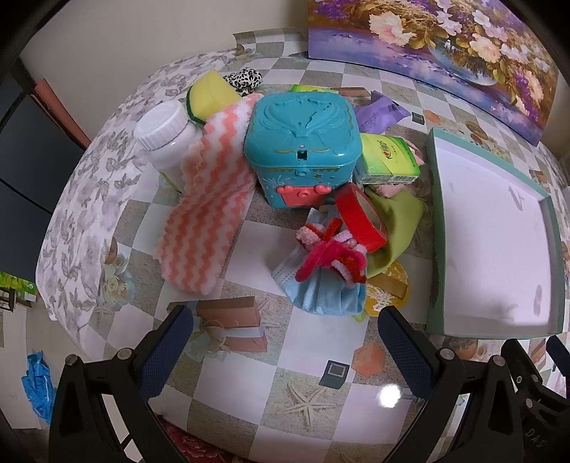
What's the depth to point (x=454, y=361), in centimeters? 5.4 cm
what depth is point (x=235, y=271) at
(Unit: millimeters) 198 mm
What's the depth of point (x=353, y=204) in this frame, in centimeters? 14.1 cm
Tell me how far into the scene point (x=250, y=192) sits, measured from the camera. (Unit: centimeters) 21.8 cm
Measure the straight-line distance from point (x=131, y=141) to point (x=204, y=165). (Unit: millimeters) 309 mm
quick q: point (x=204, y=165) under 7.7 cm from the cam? no
